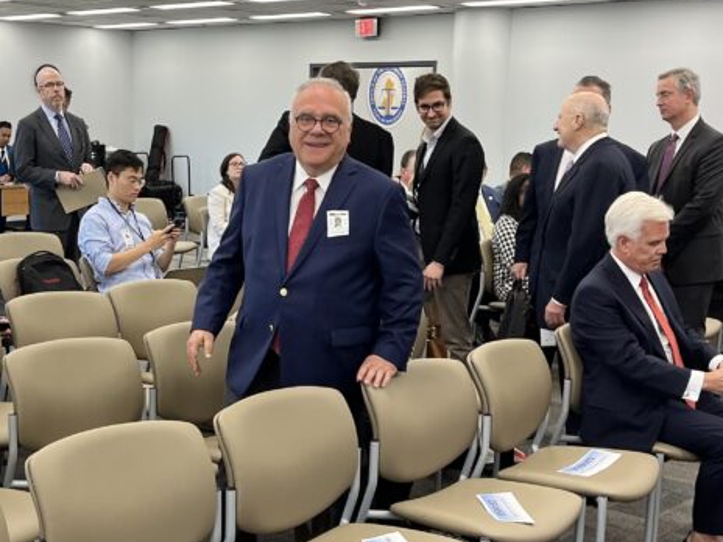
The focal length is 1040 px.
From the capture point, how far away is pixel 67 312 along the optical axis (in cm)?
427

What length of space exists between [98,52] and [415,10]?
5.99m

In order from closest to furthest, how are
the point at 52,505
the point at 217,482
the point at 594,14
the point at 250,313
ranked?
the point at 52,505, the point at 217,482, the point at 250,313, the point at 594,14

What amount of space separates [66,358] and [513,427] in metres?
1.54

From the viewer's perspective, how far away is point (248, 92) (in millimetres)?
16990

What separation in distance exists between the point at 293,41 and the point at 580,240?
1250 centimetres

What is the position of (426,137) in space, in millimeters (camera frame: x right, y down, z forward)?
(303, -633, 5116)

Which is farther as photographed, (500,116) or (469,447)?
(500,116)

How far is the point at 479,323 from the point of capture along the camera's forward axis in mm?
7670

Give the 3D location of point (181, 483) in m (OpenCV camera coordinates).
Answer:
(-0.44, 0.52, 2.47)

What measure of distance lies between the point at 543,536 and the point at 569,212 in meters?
2.05

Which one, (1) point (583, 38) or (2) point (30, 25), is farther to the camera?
(2) point (30, 25)

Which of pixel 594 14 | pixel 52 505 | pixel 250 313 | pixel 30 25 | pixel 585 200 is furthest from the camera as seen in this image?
pixel 30 25

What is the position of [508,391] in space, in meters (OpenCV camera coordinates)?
(0.50, 0.42, 3.58)

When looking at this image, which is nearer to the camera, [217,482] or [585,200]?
[217,482]

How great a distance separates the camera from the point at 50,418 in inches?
126

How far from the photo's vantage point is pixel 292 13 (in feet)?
49.2

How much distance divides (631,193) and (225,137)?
551 inches

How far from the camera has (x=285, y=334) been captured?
10.6ft

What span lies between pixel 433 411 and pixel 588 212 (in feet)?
5.16

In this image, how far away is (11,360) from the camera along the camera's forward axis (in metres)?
3.16

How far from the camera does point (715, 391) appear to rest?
3.92 metres

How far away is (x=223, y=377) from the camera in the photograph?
3819 millimetres
